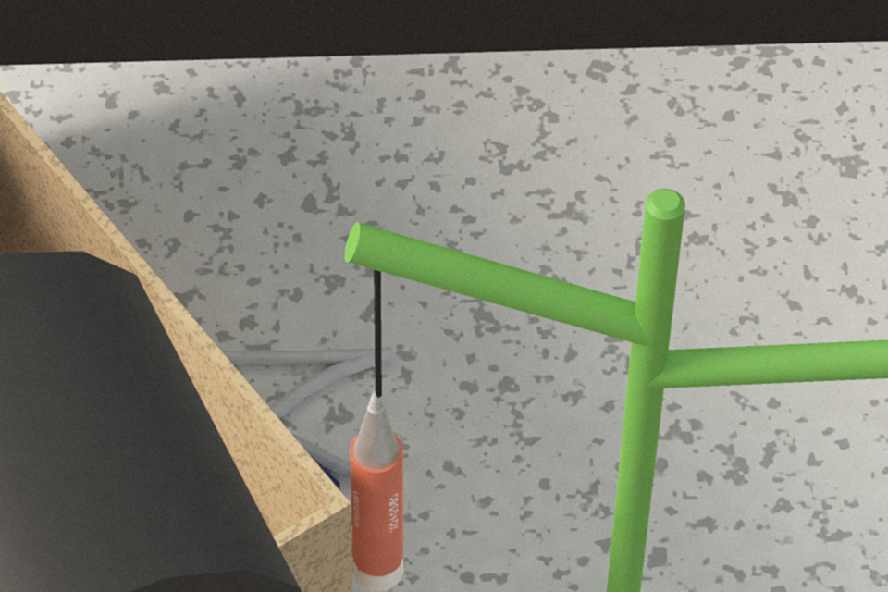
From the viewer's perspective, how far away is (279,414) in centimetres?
135.6

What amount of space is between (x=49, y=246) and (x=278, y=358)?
0.186 meters

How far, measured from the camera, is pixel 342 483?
1.340 metres

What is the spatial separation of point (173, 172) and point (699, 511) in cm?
30.4

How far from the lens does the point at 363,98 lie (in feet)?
4.839

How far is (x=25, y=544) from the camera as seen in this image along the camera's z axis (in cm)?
66.9

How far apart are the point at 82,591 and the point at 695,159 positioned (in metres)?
0.828

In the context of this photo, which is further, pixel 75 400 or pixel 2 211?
pixel 2 211

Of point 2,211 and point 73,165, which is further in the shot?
point 73,165

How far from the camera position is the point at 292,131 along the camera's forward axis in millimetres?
1462

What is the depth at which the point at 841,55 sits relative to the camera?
1495 mm

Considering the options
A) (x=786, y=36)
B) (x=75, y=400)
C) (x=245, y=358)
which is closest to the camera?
(x=75, y=400)

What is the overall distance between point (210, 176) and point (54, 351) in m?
0.750

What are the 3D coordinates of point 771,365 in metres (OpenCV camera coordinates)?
(0.110, 0.024, 1.035)

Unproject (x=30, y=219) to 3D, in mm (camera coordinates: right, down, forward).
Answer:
(-164, -30, 1219)

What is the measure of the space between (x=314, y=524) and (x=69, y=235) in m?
0.185

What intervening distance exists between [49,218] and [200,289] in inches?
8.45

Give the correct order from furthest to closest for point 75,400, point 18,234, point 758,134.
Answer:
1. point 758,134
2. point 18,234
3. point 75,400

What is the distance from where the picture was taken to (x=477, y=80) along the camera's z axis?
58.38 inches

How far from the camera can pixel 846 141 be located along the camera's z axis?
146.2 cm

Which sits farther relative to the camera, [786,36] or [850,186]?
[786,36]

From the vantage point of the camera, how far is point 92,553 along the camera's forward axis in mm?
665

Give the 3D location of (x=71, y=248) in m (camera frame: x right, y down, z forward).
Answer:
(-0.144, -0.018, 1.189)
